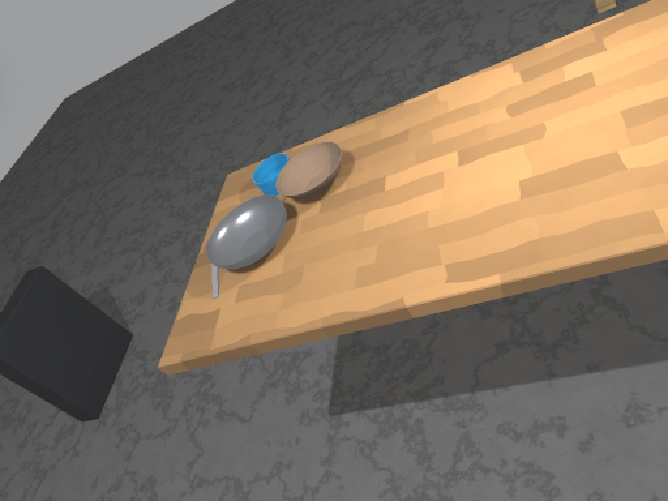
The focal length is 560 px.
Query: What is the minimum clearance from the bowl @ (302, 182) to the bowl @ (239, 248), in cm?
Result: 0.8
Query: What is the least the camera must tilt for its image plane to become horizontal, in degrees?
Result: 53
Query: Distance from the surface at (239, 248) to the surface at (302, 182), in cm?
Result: 17.6
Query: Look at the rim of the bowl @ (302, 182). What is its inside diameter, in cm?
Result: 13.8
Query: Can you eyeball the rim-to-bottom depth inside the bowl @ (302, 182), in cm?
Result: 4.2
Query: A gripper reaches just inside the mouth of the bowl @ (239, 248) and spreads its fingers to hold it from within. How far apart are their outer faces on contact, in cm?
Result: 16.7
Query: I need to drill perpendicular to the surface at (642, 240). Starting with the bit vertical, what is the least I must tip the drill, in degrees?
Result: 1
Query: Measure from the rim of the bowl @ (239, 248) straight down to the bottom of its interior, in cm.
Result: 4.2
